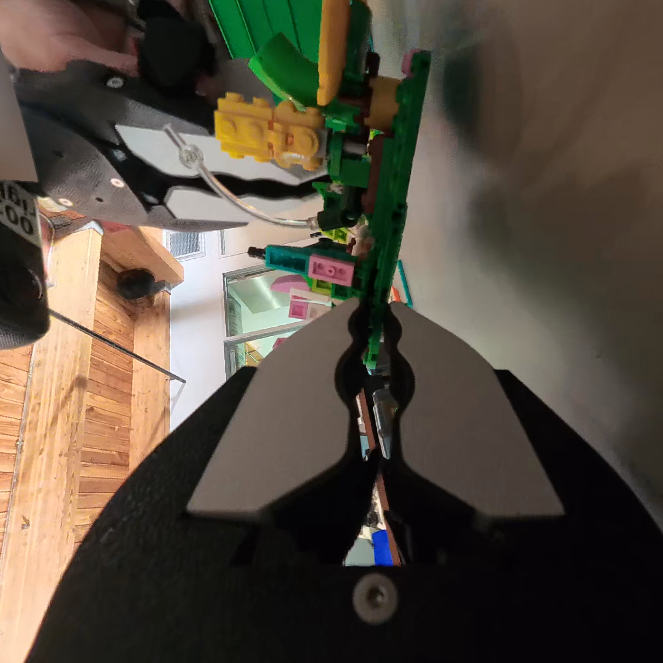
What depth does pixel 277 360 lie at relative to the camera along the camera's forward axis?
100 millimetres

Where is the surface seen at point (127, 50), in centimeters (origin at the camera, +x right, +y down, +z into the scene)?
(-10.4, -14.6, 21.2)

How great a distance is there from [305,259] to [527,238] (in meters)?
0.074

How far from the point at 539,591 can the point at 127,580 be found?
5.7 cm

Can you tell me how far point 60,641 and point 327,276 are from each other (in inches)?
4.29

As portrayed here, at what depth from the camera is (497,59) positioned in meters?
0.089

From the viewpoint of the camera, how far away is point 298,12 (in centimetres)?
43.1

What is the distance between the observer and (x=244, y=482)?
2.75 inches

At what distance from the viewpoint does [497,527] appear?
5.9 cm

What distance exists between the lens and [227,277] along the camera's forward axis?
5.140m

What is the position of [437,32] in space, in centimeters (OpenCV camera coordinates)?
(3.6, -10.1, 12.7)

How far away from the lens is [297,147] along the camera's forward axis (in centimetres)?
12.0

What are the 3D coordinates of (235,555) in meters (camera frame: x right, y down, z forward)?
(-0.014, 0.034, 0.060)

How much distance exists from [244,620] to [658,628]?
54 millimetres

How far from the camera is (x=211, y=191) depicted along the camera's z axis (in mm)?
198

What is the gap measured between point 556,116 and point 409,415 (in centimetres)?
6.6

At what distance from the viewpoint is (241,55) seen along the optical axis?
0.458 m
